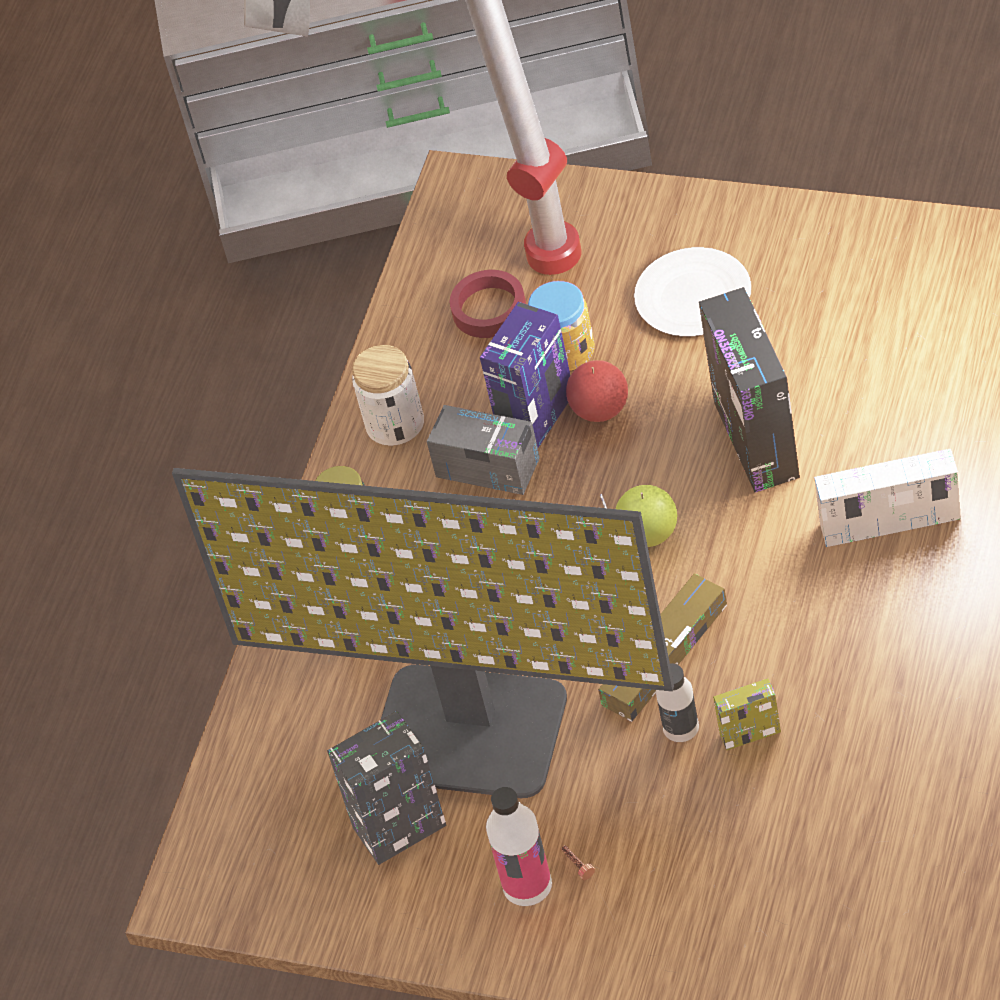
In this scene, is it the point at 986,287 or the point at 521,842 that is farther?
the point at 986,287

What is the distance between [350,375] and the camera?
4601 millimetres

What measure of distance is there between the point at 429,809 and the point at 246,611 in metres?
0.317

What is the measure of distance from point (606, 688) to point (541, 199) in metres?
0.727

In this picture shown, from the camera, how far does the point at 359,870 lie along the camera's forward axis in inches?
162.30

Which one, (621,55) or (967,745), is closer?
(967,745)

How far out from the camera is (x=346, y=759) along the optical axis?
4.017 metres

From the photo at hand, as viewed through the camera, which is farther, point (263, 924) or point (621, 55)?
point (621, 55)

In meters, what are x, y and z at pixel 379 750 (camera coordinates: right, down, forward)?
(-0.139, 0.289, 4.018)

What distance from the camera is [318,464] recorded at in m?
4.516

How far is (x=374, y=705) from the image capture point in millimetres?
4267

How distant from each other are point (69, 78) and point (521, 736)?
2.136m

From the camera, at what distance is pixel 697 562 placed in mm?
4328

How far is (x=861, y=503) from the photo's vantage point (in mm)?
4255

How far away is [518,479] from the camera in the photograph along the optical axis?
4.409 metres

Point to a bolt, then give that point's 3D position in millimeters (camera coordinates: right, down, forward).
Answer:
[583,868], at (97, 428, 4056)

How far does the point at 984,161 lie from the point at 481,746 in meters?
1.734

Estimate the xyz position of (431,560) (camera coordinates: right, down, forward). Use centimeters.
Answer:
(-7.7, 6.8, 393.7)
